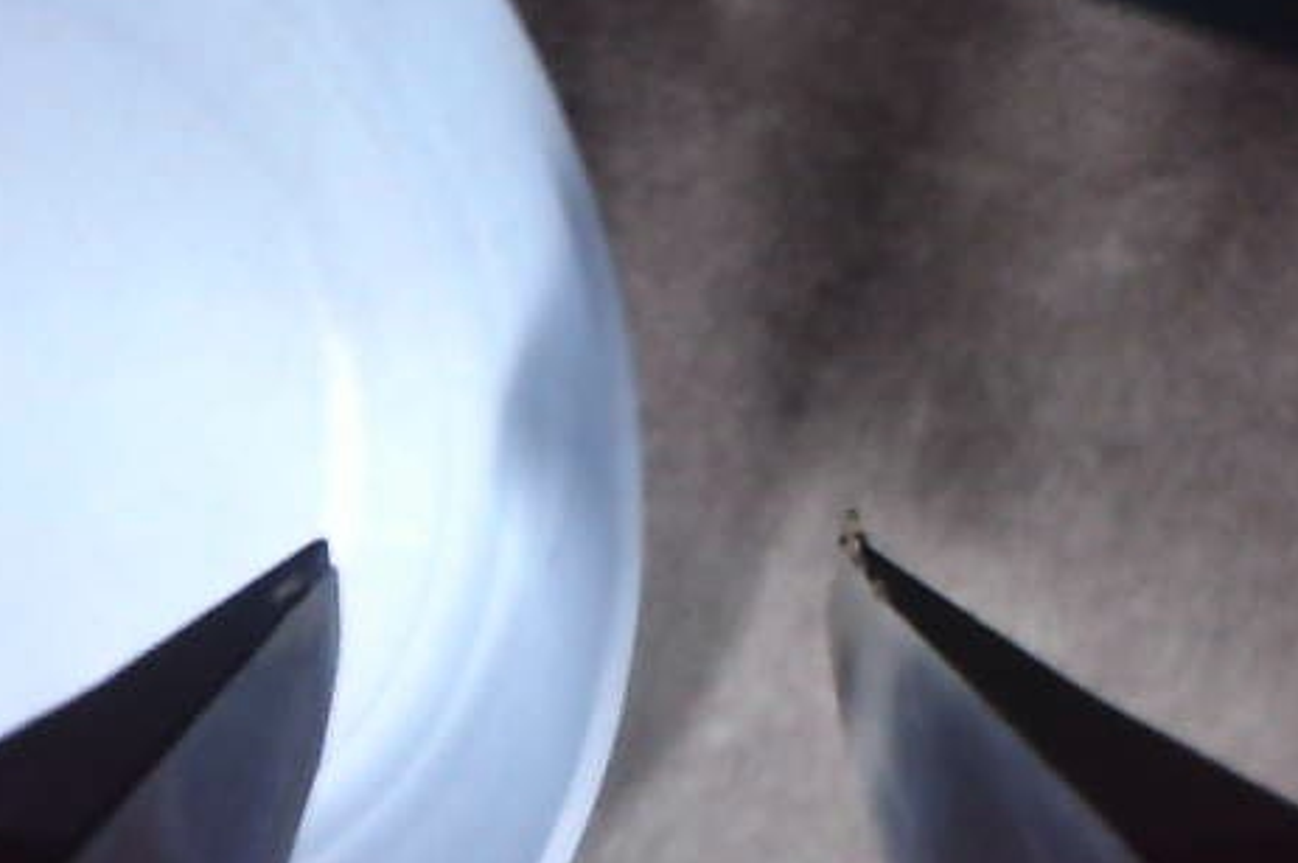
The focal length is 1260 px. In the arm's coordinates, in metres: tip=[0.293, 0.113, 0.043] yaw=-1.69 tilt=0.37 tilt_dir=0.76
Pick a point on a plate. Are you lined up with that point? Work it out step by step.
Plate: at (135, 233)
Spot straight below the gripper: (670, 537)
Offset right in the picture ~ -0.072 m
Offset up in the picture ~ 0.035 m
Picture right, in the arm's axes = (cos(yaw), sin(yaw)) = (cos(-1.69), sin(-1.69)) = (-0.119, -0.993)
Picture up, in the arm's axes = (-sin(yaw), cos(yaw)) = (0.993, -0.119)
Move = offset right * picture right + offset up * picture up = -0.072 * (-0.119, -0.993) + 0.035 * (0.993, -0.119) = (0.043, 0.067) m
Target = tip + move = (0.293, 0.113) + (0.043, 0.067) = (0.336, 0.180) m
Distance to move = sqrt(0.043**2 + 0.067**2) = 0.080 m
Lined up (within 0.02 m)? 0.080 >= 0.02, so no
